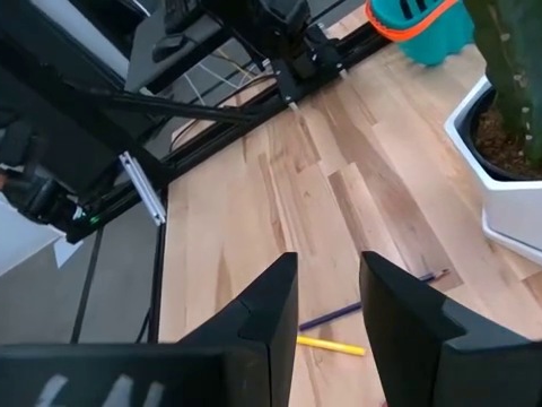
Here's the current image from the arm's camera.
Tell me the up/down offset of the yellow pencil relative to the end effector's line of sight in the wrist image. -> Down 8.9 in.
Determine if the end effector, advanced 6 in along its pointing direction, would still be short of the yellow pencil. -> Yes.
